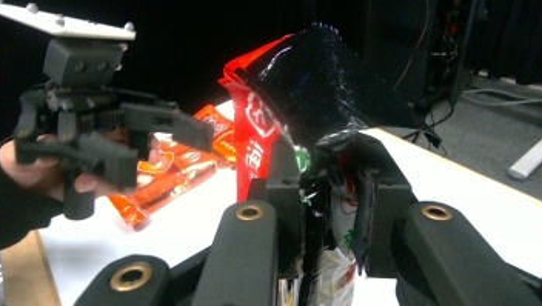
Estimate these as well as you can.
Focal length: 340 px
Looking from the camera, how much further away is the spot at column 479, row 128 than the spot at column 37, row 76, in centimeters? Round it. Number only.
60
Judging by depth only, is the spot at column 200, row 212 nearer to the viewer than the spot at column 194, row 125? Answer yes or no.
No.
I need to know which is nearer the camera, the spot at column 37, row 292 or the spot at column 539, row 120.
spot at column 37, row 292
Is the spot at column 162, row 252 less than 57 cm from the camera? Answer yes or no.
Yes.
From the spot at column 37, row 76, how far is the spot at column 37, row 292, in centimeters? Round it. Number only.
84
